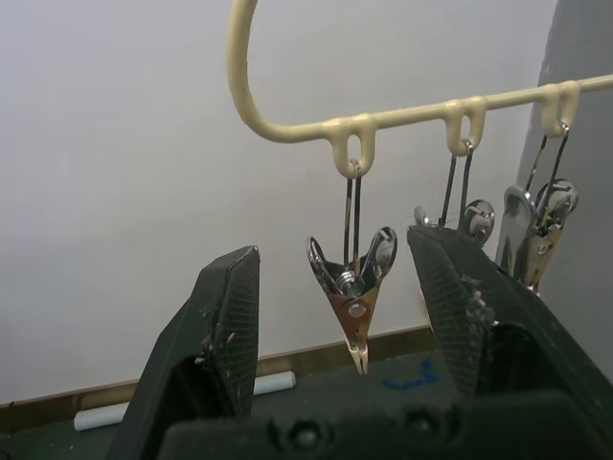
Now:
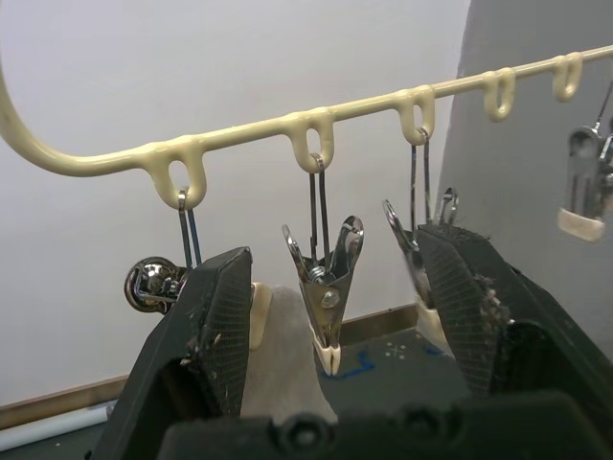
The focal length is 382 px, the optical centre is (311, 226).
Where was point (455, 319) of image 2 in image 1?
on the gripper
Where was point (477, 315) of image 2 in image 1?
on the gripper
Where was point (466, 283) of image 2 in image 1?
on the gripper
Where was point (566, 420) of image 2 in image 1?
on the gripper
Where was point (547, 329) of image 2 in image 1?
on the gripper
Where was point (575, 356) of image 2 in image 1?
on the gripper
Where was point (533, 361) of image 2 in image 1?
on the gripper
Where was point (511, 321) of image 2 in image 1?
on the gripper
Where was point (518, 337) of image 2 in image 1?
on the gripper
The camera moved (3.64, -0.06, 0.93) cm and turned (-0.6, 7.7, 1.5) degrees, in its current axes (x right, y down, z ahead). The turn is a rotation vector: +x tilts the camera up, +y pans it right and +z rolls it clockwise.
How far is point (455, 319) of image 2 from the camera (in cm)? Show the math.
Same point in image 1: it moves with the camera, so can't triangulate
Depth by eye ~ 8.1 cm
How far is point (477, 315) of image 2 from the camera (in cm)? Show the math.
Same point in image 1: it moves with the camera, so can't triangulate
Depth by eye ~ 7.1 cm
